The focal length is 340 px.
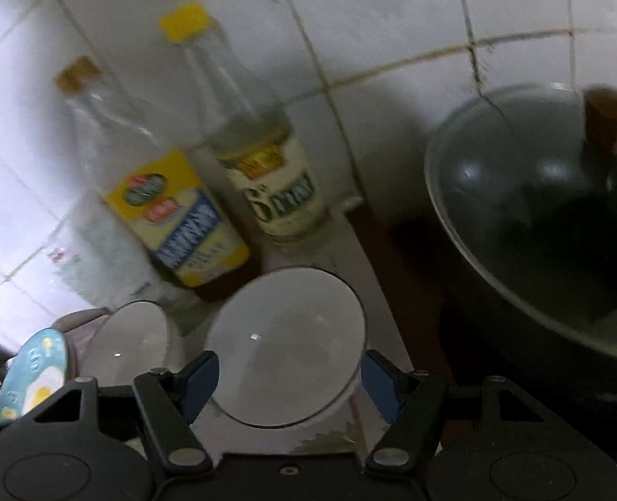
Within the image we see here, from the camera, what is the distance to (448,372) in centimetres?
21.6

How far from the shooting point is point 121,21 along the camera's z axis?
188 mm

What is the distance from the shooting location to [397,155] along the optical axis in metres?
0.32

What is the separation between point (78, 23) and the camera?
17.5 cm

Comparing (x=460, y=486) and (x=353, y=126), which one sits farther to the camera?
(x=353, y=126)

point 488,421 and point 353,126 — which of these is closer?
point 488,421

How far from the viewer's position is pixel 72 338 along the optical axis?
0.39 m

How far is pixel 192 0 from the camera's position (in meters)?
0.19

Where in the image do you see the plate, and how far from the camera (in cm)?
[35, 381], 32.6 cm

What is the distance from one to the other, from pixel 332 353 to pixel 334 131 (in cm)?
19.1

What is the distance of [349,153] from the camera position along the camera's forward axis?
0.31 meters

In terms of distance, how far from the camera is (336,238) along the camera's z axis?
32.9 centimetres

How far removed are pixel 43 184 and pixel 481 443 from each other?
14.67 inches

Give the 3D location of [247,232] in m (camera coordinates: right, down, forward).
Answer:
(-0.060, -0.018, 0.339)

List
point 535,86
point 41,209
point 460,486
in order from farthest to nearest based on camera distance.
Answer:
point 41,209, point 535,86, point 460,486

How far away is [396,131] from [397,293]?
5.89 inches

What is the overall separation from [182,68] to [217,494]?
27.2cm

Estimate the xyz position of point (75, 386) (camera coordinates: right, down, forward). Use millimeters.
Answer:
(-60, 34, 69)
